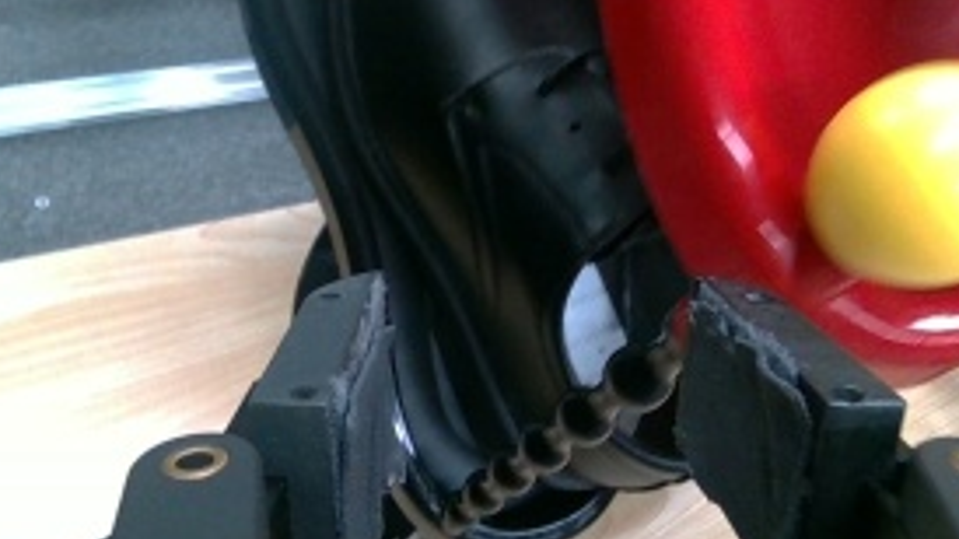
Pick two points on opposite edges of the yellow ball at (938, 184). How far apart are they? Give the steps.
Physical span ≈ 3.2 cm
Endpoints: (938, 61), (938, 285)
Span in pixels = 285 − 61 = 224 px
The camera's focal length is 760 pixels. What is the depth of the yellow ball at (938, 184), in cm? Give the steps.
Depth = focal length × physical span ÷ span in pixels = 760 × 3.2 ÷ 224 = 10.9 cm
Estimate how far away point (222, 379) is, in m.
0.420
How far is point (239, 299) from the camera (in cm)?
44.4
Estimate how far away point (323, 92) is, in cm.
28.7
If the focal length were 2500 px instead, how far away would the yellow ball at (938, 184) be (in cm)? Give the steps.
Depth = focal length × physical span ÷ span in pixels = 2500 × 3.2 ÷ 224 = 35.7 cm
